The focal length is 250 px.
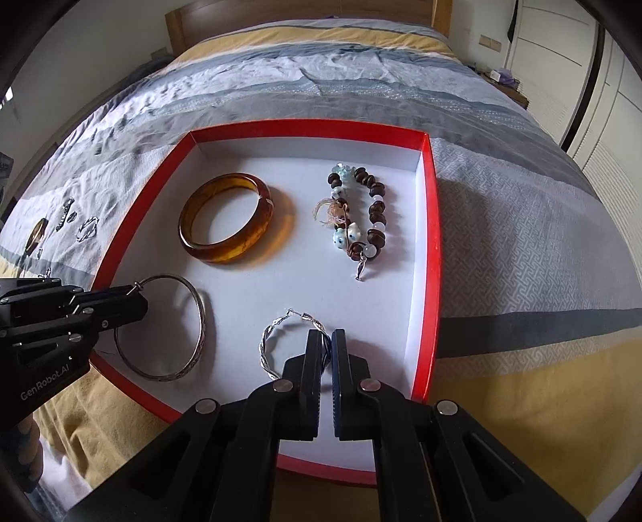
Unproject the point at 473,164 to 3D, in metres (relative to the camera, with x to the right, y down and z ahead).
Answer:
(0.140, -0.104, 0.189)

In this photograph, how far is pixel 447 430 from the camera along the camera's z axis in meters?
0.047

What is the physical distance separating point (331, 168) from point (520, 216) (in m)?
0.165

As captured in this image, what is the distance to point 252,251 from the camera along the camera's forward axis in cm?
15.3

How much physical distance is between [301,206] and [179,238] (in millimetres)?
96

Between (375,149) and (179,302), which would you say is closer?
(179,302)

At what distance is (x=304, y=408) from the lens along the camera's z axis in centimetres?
6.4

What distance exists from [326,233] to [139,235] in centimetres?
14.3

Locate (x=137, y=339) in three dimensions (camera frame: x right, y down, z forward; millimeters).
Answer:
(-127, 44, 126)

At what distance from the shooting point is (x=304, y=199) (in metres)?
0.170

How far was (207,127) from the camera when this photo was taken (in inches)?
6.78

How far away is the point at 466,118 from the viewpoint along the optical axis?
0.267 m

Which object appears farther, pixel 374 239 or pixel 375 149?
pixel 375 149

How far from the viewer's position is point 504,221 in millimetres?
155

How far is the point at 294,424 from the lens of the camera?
5.8cm

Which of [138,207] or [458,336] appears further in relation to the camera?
[138,207]

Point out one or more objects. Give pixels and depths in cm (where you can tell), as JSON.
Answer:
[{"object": "thin silver bangle", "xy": [201, 317]}, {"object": "red tray", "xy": [431, 225], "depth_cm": 11.9}, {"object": "twisted silver hoop earring", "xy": [267, 345]}, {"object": "beaded bracelet", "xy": [361, 213]}, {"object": "amber bangle", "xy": [229, 219]}]

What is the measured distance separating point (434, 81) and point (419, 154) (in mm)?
437
